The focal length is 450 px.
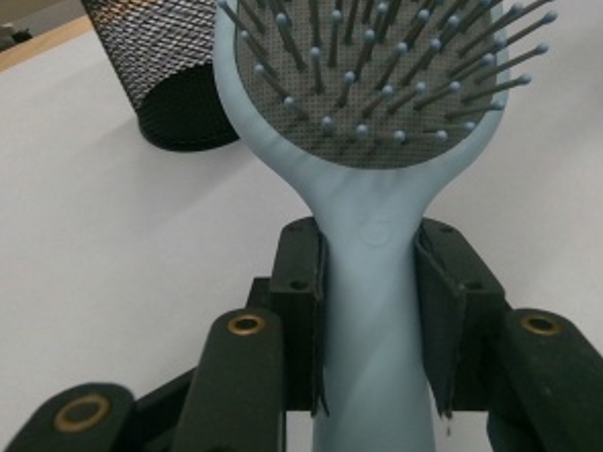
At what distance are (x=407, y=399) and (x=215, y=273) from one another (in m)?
0.123

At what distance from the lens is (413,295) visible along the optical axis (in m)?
0.090

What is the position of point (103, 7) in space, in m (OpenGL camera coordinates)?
(-0.090, 0.100, -0.206)

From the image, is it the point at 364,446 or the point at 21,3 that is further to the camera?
the point at 21,3

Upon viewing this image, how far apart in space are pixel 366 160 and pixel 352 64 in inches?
0.77

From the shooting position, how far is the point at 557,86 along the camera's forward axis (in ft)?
0.796

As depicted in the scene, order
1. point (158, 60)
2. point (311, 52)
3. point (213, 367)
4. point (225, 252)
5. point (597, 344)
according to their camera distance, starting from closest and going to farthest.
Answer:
point (213, 367), point (311, 52), point (597, 344), point (225, 252), point (158, 60)

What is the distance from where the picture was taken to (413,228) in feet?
0.306

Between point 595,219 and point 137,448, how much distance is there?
7.51 inches

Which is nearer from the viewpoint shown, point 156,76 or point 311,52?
point 311,52

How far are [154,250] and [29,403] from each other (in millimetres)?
74

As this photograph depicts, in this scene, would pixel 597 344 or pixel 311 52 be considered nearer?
pixel 311 52

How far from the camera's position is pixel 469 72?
88 mm

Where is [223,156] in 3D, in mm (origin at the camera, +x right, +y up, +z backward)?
(-41, 37, -241)

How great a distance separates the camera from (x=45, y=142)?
0.274 meters

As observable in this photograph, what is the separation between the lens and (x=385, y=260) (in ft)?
0.297

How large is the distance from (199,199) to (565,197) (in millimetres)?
170

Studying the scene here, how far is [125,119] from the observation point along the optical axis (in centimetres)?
27.8

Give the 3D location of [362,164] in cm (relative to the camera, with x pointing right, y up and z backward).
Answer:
(1.3, 1.3, -9.3)

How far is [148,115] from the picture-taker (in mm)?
246

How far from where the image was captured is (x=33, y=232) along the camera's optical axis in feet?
0.732

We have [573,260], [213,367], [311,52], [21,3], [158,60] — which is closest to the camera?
[213,367]
